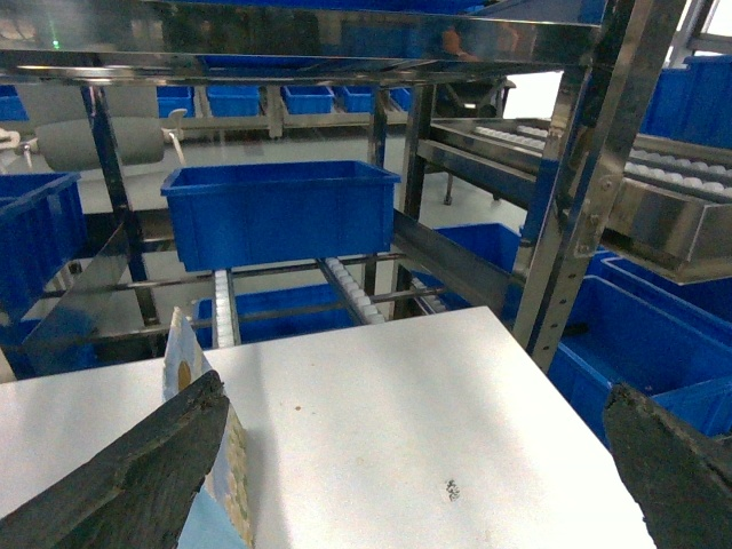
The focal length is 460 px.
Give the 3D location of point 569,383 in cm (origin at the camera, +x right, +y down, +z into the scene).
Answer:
(39.4, 20.2, 93.3)

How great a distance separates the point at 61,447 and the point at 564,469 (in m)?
0.465

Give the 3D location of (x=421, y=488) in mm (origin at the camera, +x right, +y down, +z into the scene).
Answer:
(40, 179, 401)

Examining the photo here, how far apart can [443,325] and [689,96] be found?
0.845 m

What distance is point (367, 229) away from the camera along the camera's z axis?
97.3cm

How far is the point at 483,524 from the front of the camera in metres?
0.378

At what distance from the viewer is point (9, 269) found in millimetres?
695

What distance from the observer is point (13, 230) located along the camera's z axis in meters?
0.709

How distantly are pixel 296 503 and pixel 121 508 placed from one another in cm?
35.3

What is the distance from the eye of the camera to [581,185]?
0.605 m

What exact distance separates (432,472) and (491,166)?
633mm

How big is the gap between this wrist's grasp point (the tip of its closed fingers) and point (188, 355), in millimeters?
261

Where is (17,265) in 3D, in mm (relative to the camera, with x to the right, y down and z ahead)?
(-568, -31, 721)

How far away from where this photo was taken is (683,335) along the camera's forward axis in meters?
1.031

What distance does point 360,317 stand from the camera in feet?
2.469

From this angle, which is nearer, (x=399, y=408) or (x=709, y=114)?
(x=399, y=408)

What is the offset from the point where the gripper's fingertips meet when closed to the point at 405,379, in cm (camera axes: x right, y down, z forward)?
(2.4, 8.2, 40.9)

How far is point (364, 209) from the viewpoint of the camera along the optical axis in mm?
953

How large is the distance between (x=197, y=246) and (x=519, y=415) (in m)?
0.678

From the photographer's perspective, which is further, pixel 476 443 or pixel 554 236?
pixel 554 236

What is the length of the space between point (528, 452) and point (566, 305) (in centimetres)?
36.1

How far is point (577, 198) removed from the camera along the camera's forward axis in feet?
2.024

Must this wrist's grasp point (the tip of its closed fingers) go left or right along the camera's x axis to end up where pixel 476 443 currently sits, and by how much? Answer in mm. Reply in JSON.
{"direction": "right", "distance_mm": 89}

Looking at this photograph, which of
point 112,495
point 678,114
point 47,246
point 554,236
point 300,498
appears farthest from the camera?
point 678,114

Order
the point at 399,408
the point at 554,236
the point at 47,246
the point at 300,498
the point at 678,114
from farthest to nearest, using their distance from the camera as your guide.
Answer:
the point at 678,114 → the point at 47,246 → the point at 554,236 → the point at 399,408 → the point at 300,498

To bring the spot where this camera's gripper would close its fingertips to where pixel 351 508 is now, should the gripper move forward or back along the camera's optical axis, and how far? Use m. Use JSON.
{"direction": "forward", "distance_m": 0.281}
